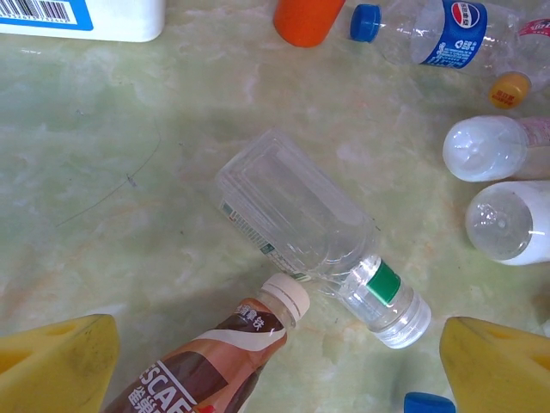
**Of the spot at pixel (471, 218) and the spot at pixel (442, 398), which one is farther from the camera?**
spot at pixel (471, 218)

**Need depth of the spot at pixel (171, 102) from the camera. Give it in millimeters. Digits only.**
260

**what's the real distance the spot at pixel (203, 235) to the spot at pixel (499, 126)
Give it in millimeters. Digits only.**
248

**Is the camera closer to the spot at pixel (223, 46) than to the spot at pixel (203, 235)? Yes or no?**
No

**how far away is the spot at pixel (499, 126) from the camera in this shot
Give it in millimeters. Digits only.**
268

**what depth is the spot at pixel (358, 33) at
Give it in millimeters. Digits only.**
309

**Find the real distance, not the image one, between the spot at pixel (471, 218) and the spot at pixel (358, 33). Give it in millimeters. Digits only.**
194

